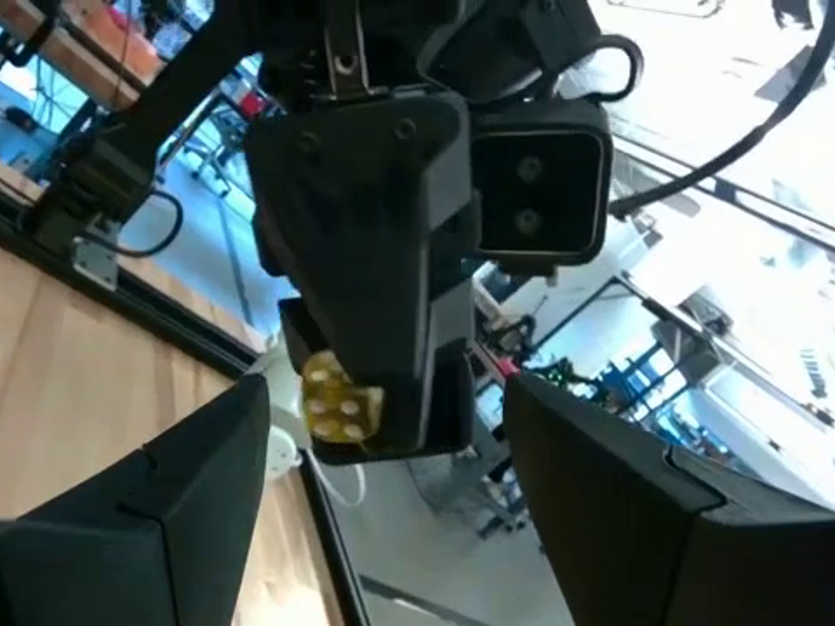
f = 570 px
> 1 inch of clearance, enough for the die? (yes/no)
yes
